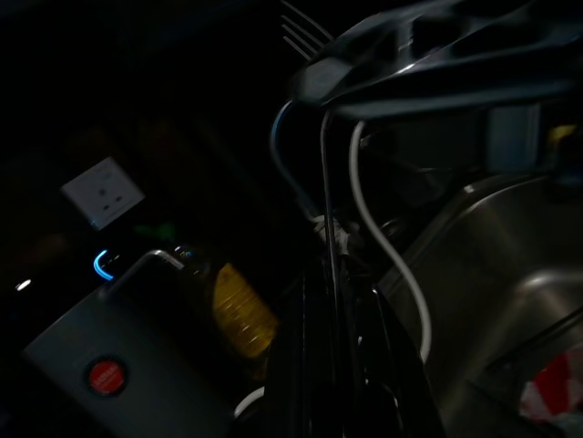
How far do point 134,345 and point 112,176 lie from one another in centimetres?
25.2

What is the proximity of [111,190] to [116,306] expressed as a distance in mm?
192

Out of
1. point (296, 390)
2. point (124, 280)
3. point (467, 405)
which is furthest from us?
point (467, 405)

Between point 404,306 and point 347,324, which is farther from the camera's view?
point 404,306

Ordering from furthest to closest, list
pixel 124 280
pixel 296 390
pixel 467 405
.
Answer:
pixel 467 405 > pixel 124 280 > pixel 296 390

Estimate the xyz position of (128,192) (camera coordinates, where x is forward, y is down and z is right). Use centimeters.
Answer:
(53.9, -3.8, -24.6)

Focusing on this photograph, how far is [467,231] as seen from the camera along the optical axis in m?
0.618

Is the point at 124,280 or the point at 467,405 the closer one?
the point at 124,280

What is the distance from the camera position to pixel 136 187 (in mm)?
545

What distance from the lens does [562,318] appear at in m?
0.549

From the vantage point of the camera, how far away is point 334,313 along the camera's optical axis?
0.076 metres

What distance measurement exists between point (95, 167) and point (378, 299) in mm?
549

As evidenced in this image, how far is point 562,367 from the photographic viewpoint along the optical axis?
0.448 metres

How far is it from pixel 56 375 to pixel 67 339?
0.132 ft

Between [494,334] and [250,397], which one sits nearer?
[250,397]

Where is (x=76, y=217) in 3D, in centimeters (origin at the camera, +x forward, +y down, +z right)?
(50.6, -0.2, -30.5)

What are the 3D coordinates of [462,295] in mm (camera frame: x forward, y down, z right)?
(593, 123, 267)

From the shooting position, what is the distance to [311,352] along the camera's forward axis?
70mm

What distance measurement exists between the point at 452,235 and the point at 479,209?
2.68 inches

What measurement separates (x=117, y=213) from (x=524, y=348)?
0.626 metres

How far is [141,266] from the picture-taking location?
39.1 cm

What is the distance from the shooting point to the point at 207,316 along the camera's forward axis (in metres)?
0.515

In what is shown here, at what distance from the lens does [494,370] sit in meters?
0.535
